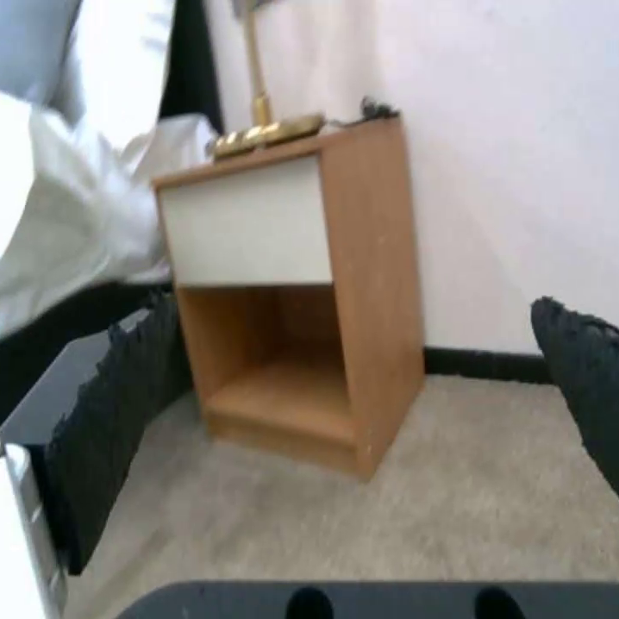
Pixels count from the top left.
Operator: Width across the nightstand, please. Round it. Write numbers in words.
Robot: Fifty-one centimetres.
Operator: How far back from the lens is the nightstand? Round it. Write numbers in words.
Robot: One hundred twelve centimetres.
